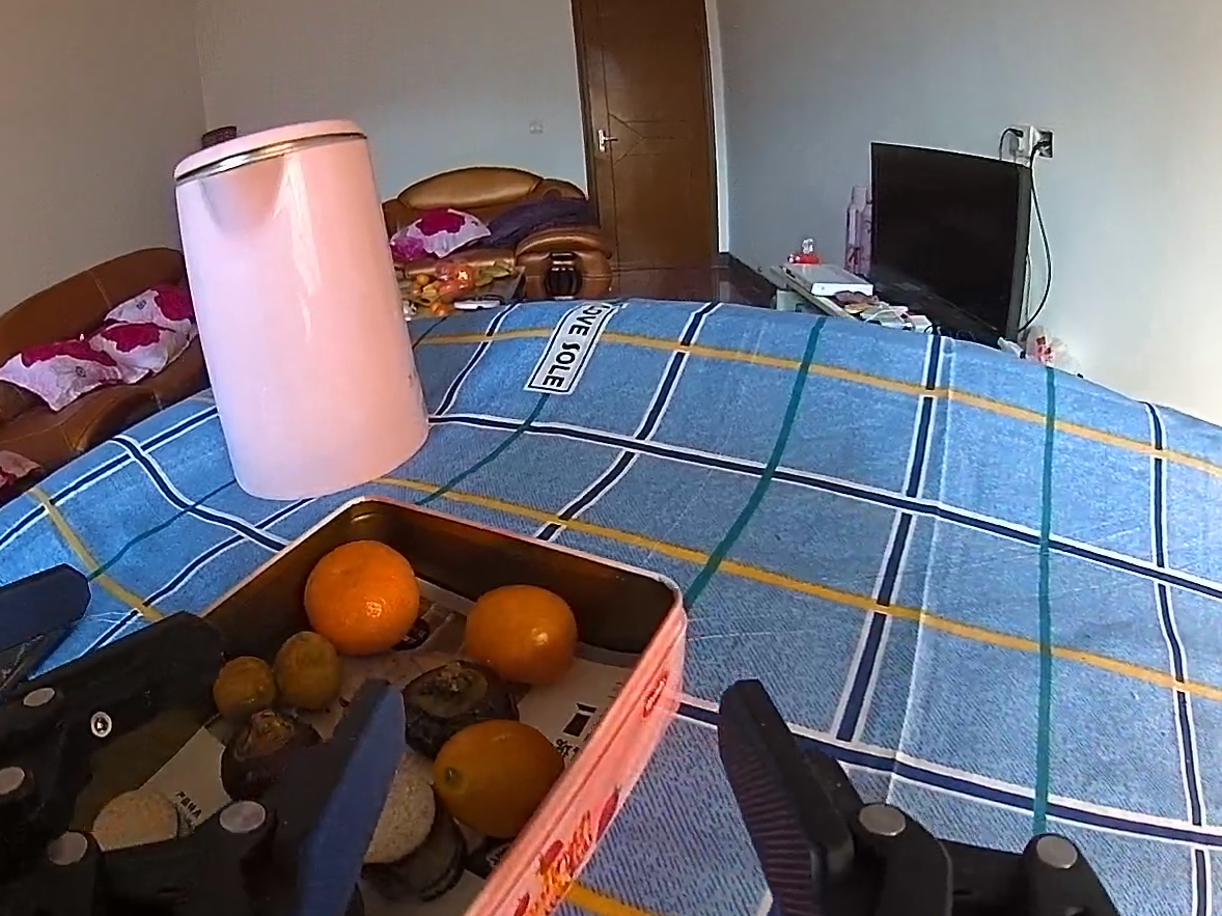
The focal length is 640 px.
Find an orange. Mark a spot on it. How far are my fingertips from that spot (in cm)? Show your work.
Where the fingertips would meet: pixel (563, 701), depth ≈ 12.9 cm
Orange: pixel (362, 600), depth ≈ 23.1 cm
Forward = object depth - fingertip depth = 23.1 - 12.9 = 10.2 cm
Right of the fingertips ≈ -7.4 cm
Down from the fingertips ≈ -0.9 cm
Straight-line distance = √(forward² + right² + down²) = √(10.2² + (-7.4)² + (-0.9)²) = 12.6 cm
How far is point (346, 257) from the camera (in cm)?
31.7
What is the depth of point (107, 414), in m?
1.63
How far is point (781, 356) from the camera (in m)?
0.36
